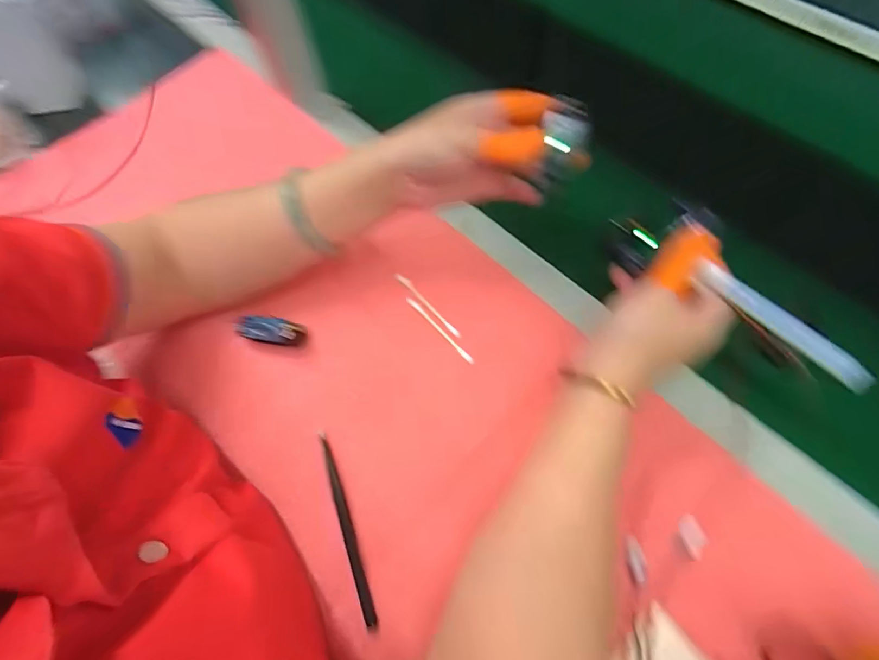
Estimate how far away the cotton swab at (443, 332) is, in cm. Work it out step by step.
Edges: (407, 297), (473, 364)
Real span ≈ 7.5 cm
Apparent span = √((473 − 407)² + (364 − 297)²) = 94 px
Focal length ≈ 430 px
Distance = focal length × real span ÷ apparent span = 430 × 7.5 ÷ 94 = 34.3 cm
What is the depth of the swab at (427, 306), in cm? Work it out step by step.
Edges: (398, 274), (458, 338)
Real span ≈ 7.3 cm
Apparent span = √((458 − 398)² + (338 − 274)²) = 88 px
Distance = focal length × real span ÷ apparent span = 430 × 7.3 ÷ 88 = 35.7 cm
